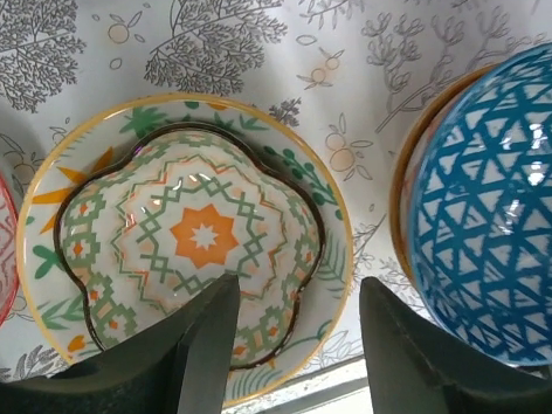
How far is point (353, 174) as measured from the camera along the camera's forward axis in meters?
0.233

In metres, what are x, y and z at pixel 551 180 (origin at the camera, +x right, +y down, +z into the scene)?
(0.124, -0.012, 0.196)

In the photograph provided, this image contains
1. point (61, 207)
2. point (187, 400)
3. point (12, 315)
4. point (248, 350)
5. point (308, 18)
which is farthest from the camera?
point (12, 315)

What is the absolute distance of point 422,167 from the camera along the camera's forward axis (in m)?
0.141

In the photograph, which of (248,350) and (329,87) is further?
(329,87)

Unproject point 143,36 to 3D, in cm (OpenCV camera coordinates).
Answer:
(-6.2, -7.9, 21.6)

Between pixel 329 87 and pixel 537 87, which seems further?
pixel 329 87

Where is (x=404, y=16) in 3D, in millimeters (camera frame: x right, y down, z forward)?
(63, -93, 219)

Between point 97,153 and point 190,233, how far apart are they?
5.5 cm

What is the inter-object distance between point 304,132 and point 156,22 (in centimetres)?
8.6

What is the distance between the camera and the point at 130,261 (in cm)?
20.0

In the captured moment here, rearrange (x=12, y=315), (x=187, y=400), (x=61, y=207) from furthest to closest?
1. (x=12, y=315)
2. (x=61, y=207)
3. (x=187, y=400)

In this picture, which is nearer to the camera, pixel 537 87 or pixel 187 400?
pixel 187 400

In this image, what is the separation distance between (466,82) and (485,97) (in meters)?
0.014

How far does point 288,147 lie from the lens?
164 millimetres

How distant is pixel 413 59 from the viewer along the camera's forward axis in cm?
22.3

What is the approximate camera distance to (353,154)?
9.09 inches

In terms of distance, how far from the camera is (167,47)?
0.714ft

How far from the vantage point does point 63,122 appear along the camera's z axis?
22.2 cm

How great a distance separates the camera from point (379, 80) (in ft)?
0.737

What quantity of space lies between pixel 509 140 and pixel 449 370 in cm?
15.6

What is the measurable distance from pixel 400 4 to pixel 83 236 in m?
0.179
